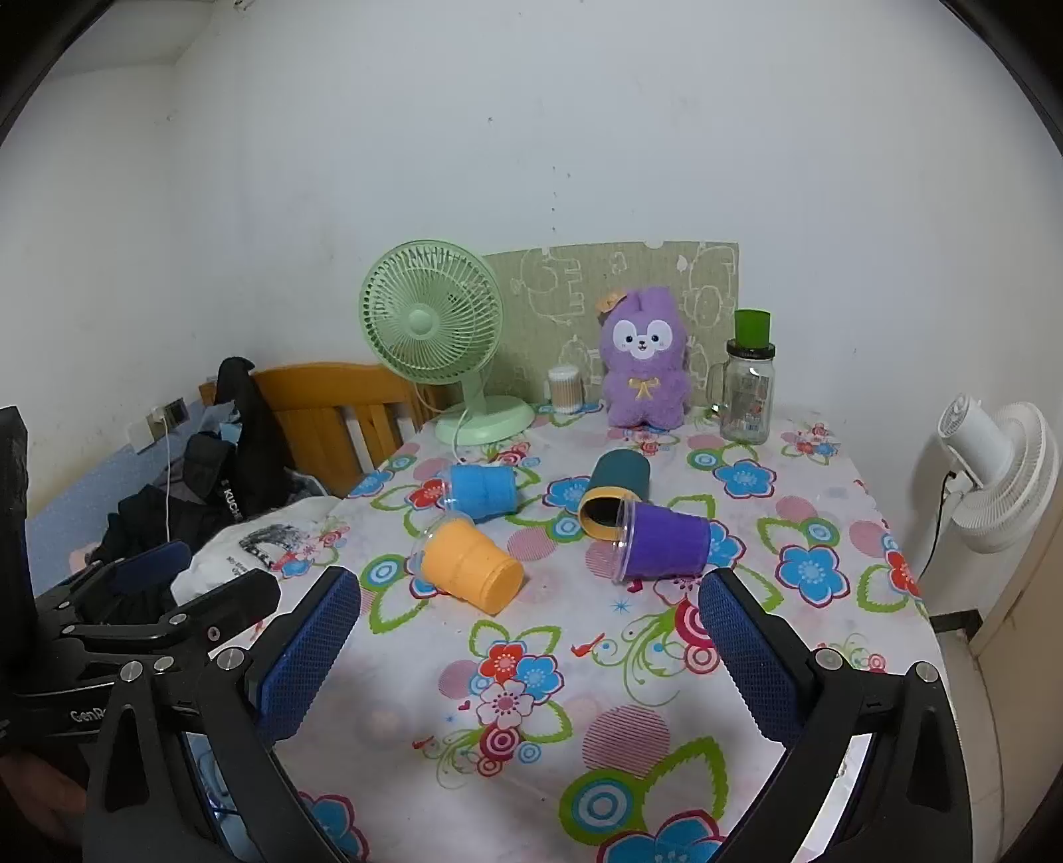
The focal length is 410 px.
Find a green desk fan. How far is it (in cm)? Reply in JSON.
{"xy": [430, 307], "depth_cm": 50.9}
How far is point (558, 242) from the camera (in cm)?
61.9
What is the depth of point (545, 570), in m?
0.382
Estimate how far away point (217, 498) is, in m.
0.808
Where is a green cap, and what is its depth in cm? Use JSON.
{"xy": [751, 322], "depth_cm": 46.4}
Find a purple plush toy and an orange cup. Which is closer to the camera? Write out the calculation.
Purple plush toy: at (644, 336), depth ≈ 57.9 cm
Orange cup: at (463, 561), depth ≈ 33.0 cm
Compare the depths: 33.0 < 57.9
Answer: orange cup
